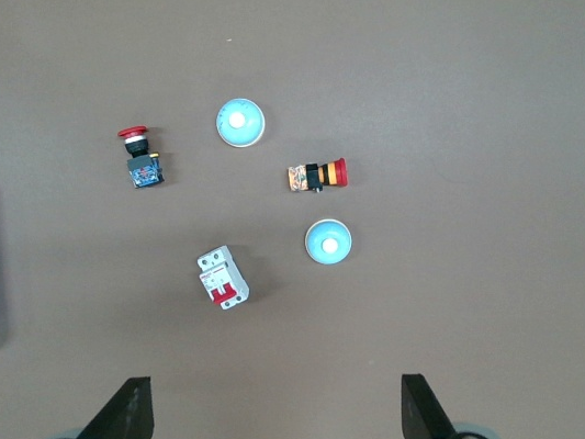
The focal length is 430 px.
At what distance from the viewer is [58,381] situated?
0.633m

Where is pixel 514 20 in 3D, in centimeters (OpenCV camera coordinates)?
(29.5, -26.5, 55.8)

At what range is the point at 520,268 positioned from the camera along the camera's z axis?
0.596m

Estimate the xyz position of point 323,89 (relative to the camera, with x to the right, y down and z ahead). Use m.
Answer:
(0.042, -0.175, 0.576)

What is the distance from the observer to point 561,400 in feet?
2.022

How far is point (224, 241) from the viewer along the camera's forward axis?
0.603m

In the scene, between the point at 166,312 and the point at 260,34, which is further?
the point at 166,312

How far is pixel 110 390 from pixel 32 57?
482 millimetres

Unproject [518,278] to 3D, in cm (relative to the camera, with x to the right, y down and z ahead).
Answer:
(32.5, 8.5, 59.7)

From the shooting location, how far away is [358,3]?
22.12 inches

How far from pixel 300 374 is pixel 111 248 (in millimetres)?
328

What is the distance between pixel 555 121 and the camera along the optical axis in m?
0.571

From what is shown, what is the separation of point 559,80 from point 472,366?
1.376 feet

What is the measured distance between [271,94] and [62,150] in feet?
0.983

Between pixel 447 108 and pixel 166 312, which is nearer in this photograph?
pixel 447 108

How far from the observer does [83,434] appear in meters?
0.114

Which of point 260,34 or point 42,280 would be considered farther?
point 42,280

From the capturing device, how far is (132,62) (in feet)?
1.896

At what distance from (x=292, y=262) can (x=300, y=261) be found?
0.011 m

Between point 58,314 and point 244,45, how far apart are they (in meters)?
0.465

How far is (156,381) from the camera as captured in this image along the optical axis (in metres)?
0.629
